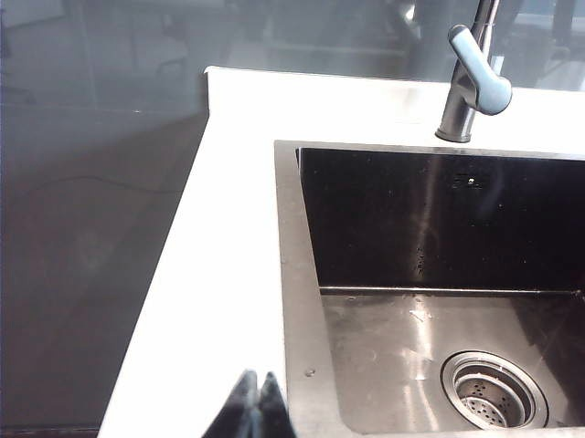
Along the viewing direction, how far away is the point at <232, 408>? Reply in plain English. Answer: Maybe 3.3 inches.
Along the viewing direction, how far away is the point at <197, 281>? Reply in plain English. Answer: Maybe 10.3 inches.
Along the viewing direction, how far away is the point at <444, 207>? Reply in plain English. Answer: Maybe 21.0 inches.
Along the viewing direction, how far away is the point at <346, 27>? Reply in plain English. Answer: Maybe 22.1 inches.
